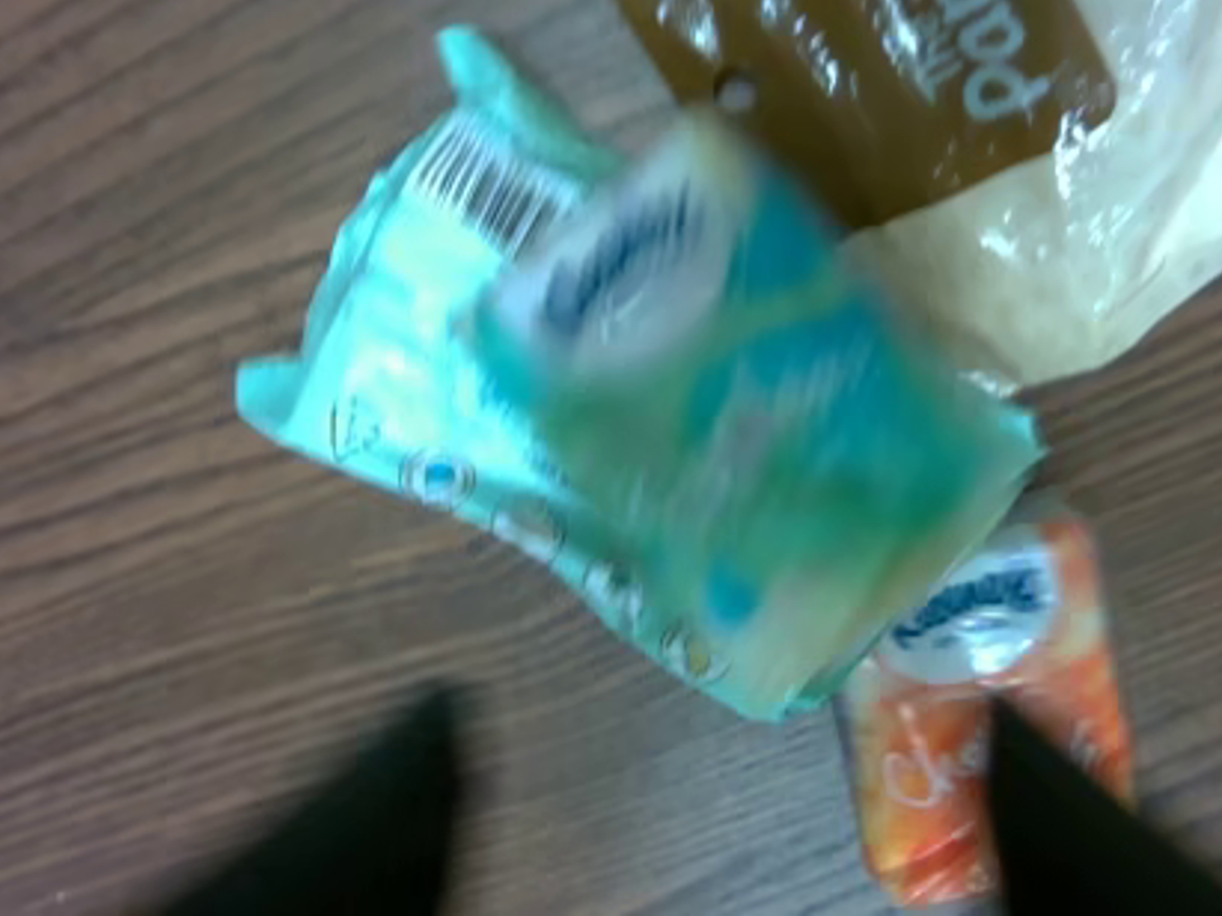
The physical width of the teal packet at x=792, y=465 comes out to 2.0 in.
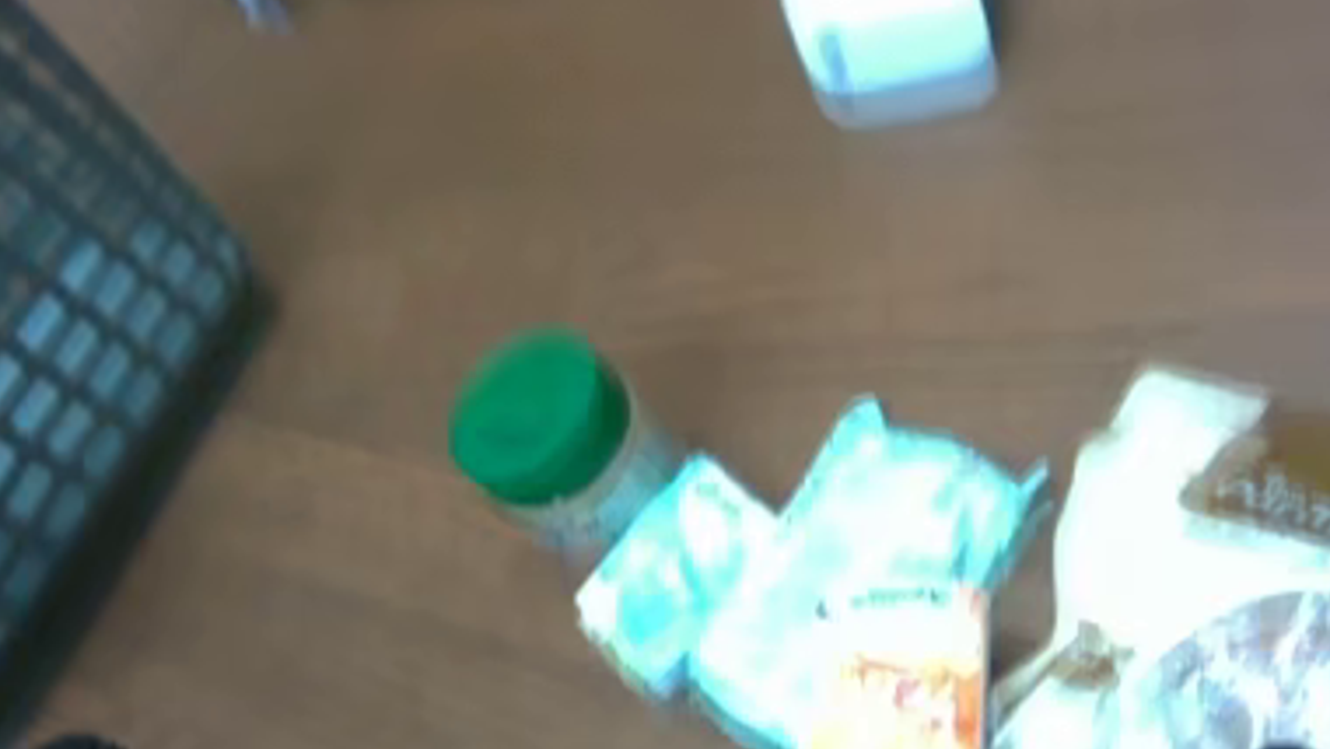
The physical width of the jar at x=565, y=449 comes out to 3.2 in.
